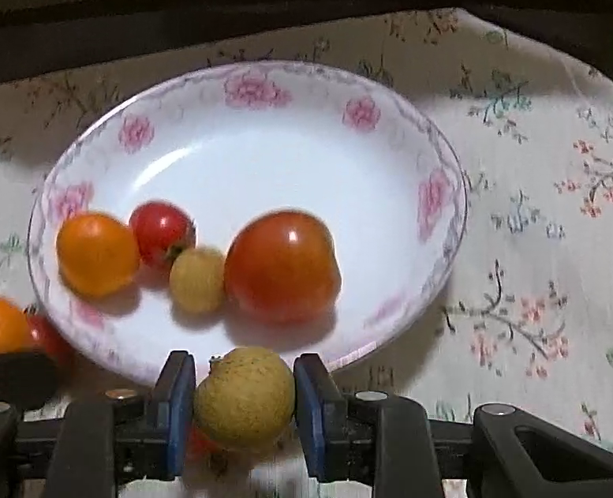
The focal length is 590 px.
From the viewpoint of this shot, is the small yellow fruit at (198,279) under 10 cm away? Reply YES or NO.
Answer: NO
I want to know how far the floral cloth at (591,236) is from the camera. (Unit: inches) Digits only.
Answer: 9.9
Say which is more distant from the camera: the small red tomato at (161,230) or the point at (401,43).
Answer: point at (401,43)
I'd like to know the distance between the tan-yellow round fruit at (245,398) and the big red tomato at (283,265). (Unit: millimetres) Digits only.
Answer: 74
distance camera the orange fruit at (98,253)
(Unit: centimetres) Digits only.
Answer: 21.8
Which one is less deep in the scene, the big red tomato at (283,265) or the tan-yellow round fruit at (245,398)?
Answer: tan-yellow round fruit
